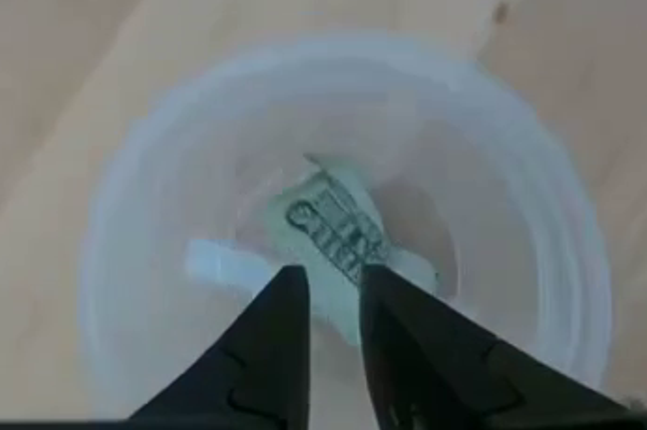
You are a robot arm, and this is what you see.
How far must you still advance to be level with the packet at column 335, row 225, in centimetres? 5.2 centimetres
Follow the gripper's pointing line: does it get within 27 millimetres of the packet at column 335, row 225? Yes
